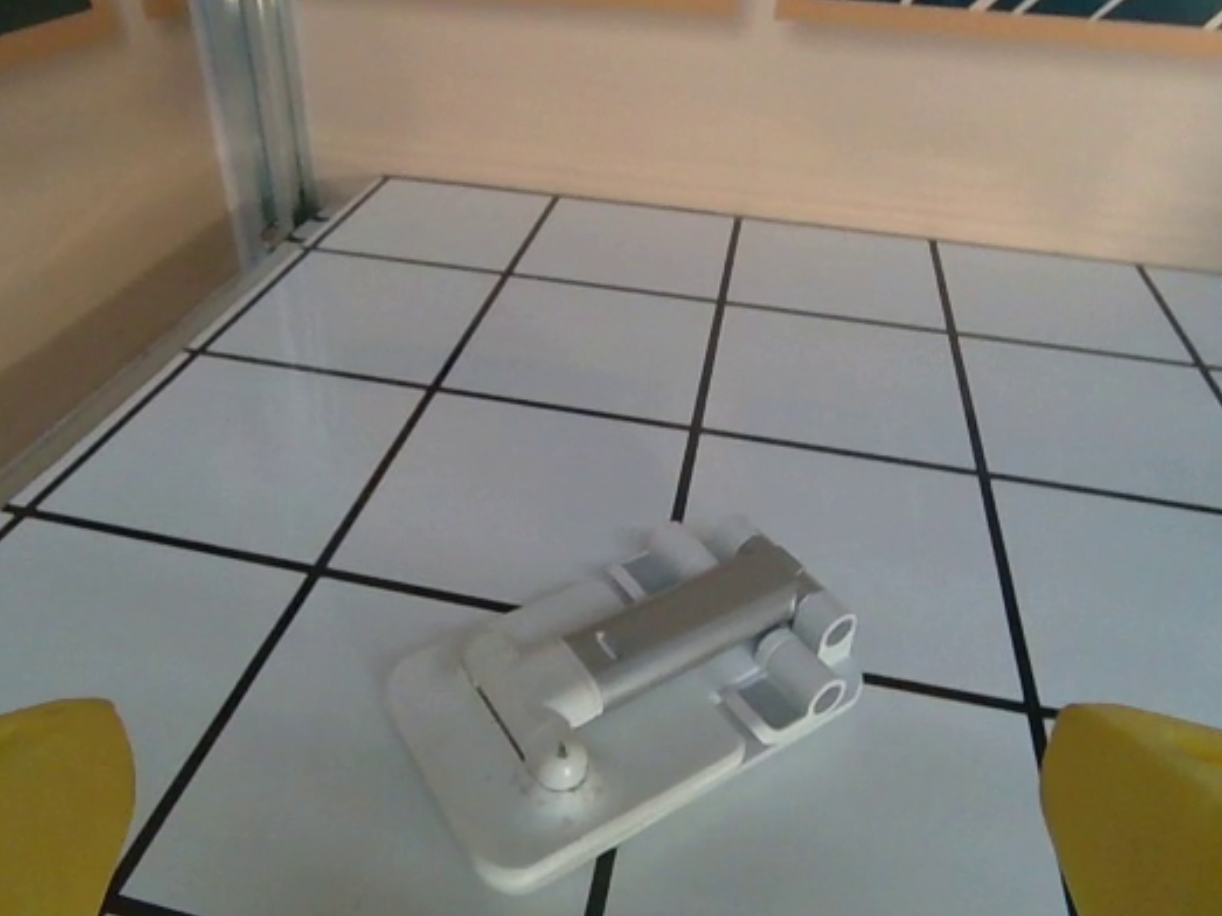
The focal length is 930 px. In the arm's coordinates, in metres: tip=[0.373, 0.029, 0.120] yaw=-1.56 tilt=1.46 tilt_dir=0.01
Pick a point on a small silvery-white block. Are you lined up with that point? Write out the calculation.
Small silvery-white block: pixel (622, 702)
Where the gripper would land if it went straight down: below the picture
Offset right in the picture ≈ 0.014 m
Offset up in the picture ≈ 0.081 m
Picture right, in the arm's axes = (cos(yaw), sin(yaw)) = (cos(-1.56), sin(-1.56)) = (0.011, -1.000)
Picture up, in the arm's axes = (-sin(yaw), cos(yaw)) = (1.000, 0.011)
Move = offset right × picture right + offset up × picture up = 0.014 × (0.011, -1.000) + 0.081 × (1.000, 0.011) = (0.081, -0.013) m
Goal = tip + move = (0.373, 0.029) + (0.081, -0.013) = (0.454, 0.016) m
Length of the move = √(0.081² + (-0.013)²) = 0.082 m
Lined up (within 0.02 m)? 0.082 ≥ 0.02, so no
